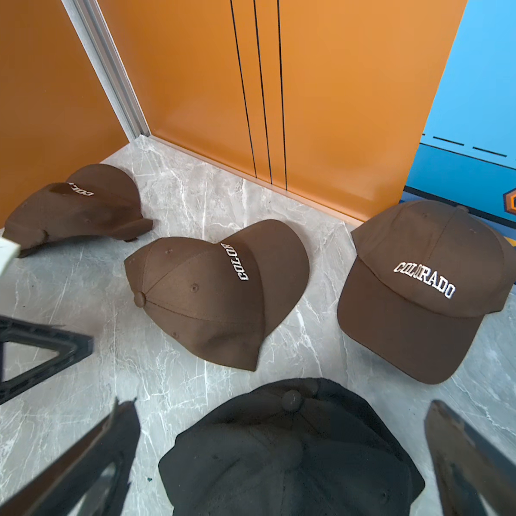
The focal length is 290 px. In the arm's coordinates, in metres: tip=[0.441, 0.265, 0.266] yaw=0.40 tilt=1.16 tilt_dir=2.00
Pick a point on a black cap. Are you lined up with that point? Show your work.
Black cap: at (294, 450)
Spot straight below the gripper: (289, 456)
Gap right in the picture ~ 0.003 m
Gap up in the picture ~ 0.002 m
Picture right, in the arm's axes = (cos(yaw), sin(yaw)) = (cos(0.40), sin(0.40)) = (0.921, 0.389)
Picture up, in the arm's axes = (-sin(yaw), cos(yaw)) = (-0.389, 0.921)
Move = gap right * picture right + gap up * picture up = 0.003 * (0.921, 0.389) + 0.002 * (-0.389, 0.921) = (0.002, 0.003) m
Goal = tip + move = (0.441, 0.265) + (0.002, 0.003) = (0.443, 0.268) m
Distance to move = sqrt(0.002**2 + 0.003**2) = 0.004 m
Lined up (within 0.02 m)? 0.004 < 0.02, so yes
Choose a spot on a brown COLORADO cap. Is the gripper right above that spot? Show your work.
Brown COLORADO cap: at (93, 205)
Spot straight below the gripper: (289, 456)
Gap right in the picture ~ -0.285 m
Gap up in the picture ~ 0.294 m
Picture right, in the arm's axes = (cos(yaw), sin(yaw)) = (cos(0.40), sin(0.40)) = (0.921, 0.389)
Picture up, in the arm's axes = (-sin(yaw), cos(yaw)) = (-0.389, 0.921)
Move = gap right * picture right + gap up * picture up = -0.285 * (0.921, 0.389) + 0.294 * (-0.389, 0.921) = (-0.377, 0.160) m
Goal = tip + move = (0.441, 0.265) + (-0.377, 0.160) = (0.064, 0.425) m
Distance to move = sqrt((-0.377)**2 + 0.160**2) = 0.410 m
Lined up (within 0.02 m)? 0.410 >= 0.02, so no
